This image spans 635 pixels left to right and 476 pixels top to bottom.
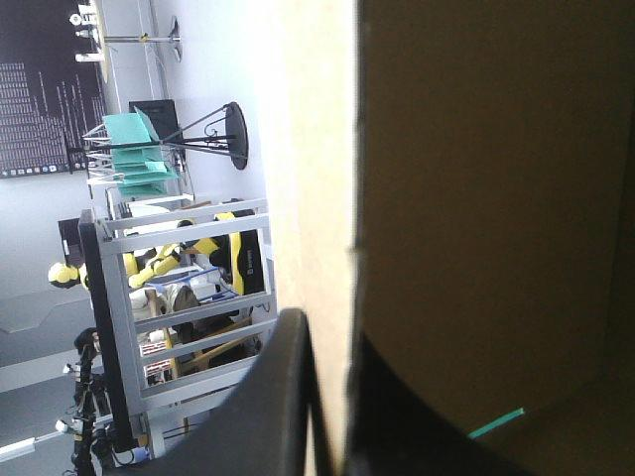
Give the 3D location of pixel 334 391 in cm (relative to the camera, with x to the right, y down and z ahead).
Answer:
(0.4, 3.1, 8.5)

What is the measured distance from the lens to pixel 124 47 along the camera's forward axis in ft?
16.223

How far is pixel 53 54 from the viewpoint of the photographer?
15.221 ft

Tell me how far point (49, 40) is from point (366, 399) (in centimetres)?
542.8

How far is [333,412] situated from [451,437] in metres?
0.025

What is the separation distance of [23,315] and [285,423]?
531.5cm

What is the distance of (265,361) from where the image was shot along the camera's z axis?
90 mm

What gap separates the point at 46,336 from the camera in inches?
177.97

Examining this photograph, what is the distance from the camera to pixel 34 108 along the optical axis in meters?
4.607

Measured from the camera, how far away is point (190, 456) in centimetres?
6.2

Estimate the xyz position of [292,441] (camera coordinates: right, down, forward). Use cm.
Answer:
(-0.3, 3.0, 6.6)

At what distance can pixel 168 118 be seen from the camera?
4983 millimetres

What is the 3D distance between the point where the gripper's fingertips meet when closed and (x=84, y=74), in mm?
5336

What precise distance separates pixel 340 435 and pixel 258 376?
0.66 inches

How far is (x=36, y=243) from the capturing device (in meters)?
4.704

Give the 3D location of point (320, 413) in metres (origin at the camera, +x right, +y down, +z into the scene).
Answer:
(0.001, 0.039, 0.095)

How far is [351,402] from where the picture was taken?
0.250ft
